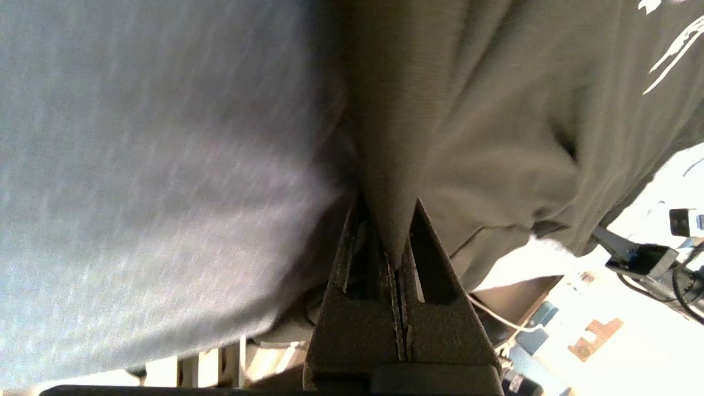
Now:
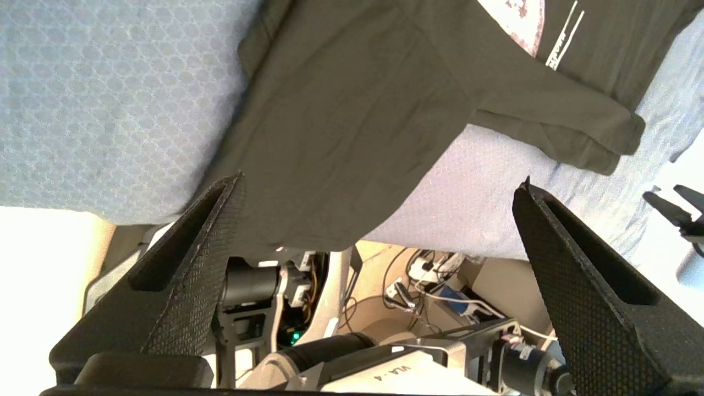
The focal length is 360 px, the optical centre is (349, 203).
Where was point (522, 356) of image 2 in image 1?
[513, 388]
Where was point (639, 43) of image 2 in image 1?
out of view
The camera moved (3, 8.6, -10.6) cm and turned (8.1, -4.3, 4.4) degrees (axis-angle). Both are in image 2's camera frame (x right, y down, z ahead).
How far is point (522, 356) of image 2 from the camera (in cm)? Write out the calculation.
Match in image 1: (513, 388)
Lens distortion: small
Without the rotation = (513, 388) rotated by (-8.1, 4.3, -4.4) degrees = (581, 451)
Shift in y = 451 - 356 = 95 px
Pixels from centre = 451 - 203 = 248 px
Depth = (focal length × move down - pixels from centre × move ahead) / shift = (360 × 8.6 - 248 × (-10.6)) / 95 = (3096 - (-2628.8)) / 95 = 5724.8 / 95 = 60.3 cm
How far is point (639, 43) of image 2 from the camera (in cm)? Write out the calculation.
Match in image 1: out of view, so can't triangulate
Depth ≈ 44.7 cm
